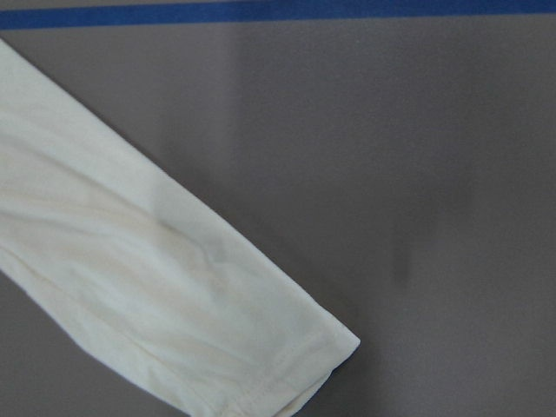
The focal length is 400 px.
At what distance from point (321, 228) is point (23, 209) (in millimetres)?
162

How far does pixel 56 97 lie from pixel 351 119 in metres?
0.155

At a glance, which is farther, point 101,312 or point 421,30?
point 101,312

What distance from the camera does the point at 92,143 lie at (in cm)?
21.3

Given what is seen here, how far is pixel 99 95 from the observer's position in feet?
0.698

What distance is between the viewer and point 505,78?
0.191m

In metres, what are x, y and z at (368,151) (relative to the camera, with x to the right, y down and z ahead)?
(0.045, -0.028, 0.201)

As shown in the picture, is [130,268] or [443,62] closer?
[443,62]

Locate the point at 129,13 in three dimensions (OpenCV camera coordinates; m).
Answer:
(-0.077, -0.100, 0.206)

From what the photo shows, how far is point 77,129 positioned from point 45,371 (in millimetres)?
141

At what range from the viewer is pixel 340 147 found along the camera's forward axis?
0.202 m

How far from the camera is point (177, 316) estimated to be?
8.46 inches

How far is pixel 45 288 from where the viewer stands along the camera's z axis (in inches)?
8.79

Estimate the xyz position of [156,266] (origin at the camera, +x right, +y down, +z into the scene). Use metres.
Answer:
(-0.065, 0.031, 0.214)

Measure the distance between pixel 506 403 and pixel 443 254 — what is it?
8.4 cm

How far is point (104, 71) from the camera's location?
211mm

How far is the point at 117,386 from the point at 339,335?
129 millimetres

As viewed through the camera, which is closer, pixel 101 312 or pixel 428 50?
pixel 428 50

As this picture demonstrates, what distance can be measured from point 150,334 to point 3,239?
9.9cm

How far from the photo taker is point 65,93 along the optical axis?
21.3 cm

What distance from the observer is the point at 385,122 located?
0.651ft
